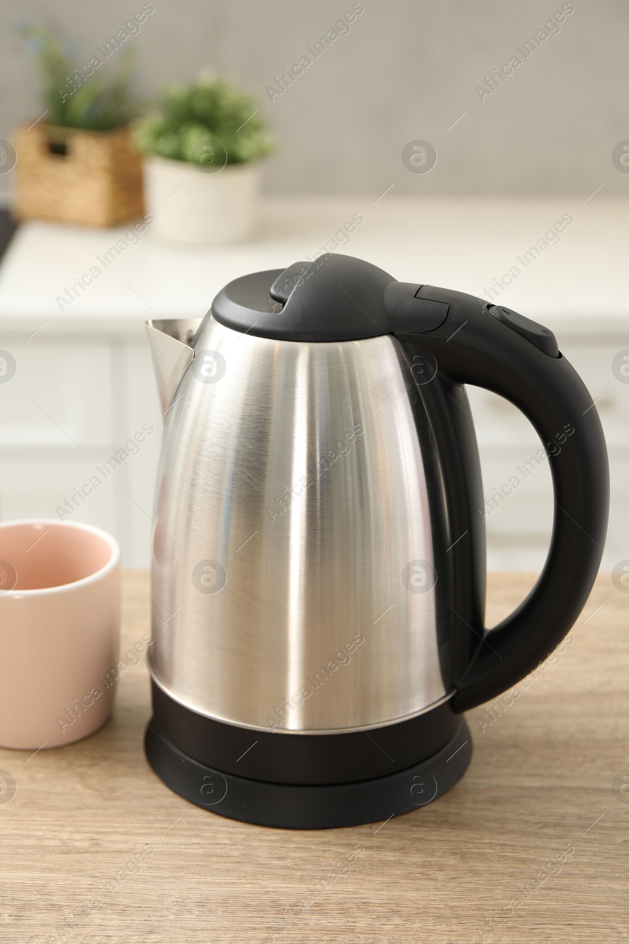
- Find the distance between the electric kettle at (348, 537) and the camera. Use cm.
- ~61.0 cm
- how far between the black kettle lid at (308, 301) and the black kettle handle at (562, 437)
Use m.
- ~0.124 m
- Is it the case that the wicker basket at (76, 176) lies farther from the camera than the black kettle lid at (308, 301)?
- yes
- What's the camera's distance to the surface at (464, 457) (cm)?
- ~64.3 cm
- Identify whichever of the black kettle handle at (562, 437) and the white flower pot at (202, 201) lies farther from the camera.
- the white flower pot
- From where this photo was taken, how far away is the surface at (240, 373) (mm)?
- ~613 mm
